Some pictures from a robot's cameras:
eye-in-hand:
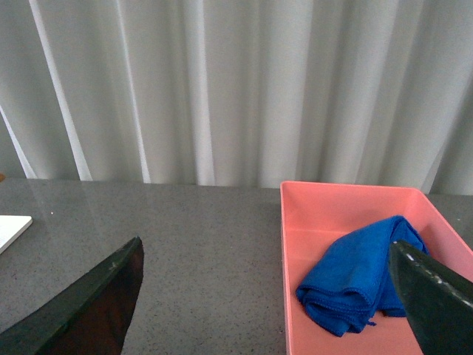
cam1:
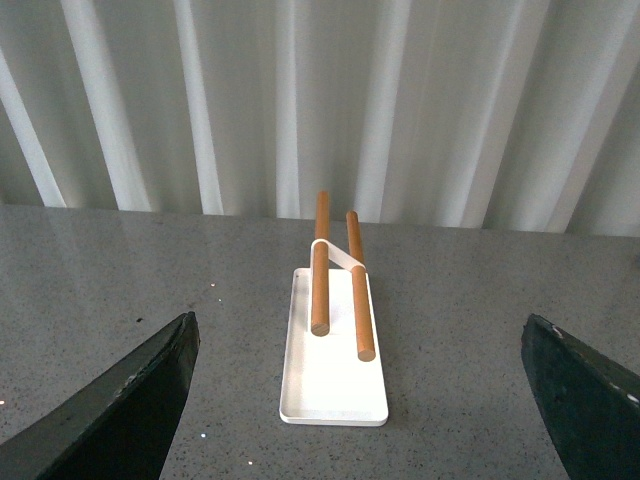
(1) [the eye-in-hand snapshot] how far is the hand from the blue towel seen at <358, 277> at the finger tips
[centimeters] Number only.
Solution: 32.8
